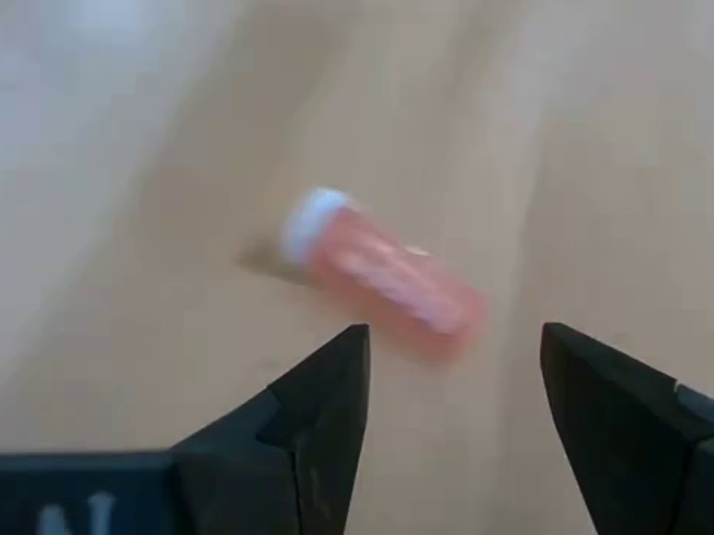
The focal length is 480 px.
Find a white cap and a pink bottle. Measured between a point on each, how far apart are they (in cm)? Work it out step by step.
White cap: at (313, 213), depth ≈ 17.3 cm
Pink bottle: at (386, 280), depth ≈ 17.0 cm
Gap across the image ≈ 3.6 cm
Depth gap = 17.3 - 17.0 = 0.3 cm
Straight-line distance = √(gap across the image² + depth gap²) = √(3.6² + 0.3²) = 3.6 cm
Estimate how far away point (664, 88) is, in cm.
23.8
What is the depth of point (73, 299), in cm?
15.2
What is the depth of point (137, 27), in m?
0.210
